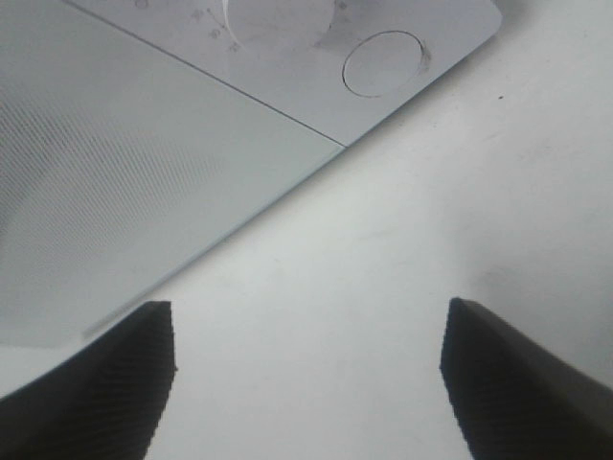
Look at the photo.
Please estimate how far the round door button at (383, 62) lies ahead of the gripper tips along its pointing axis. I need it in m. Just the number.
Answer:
0.121
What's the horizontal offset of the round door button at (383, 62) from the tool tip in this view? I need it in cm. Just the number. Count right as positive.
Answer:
+3.7
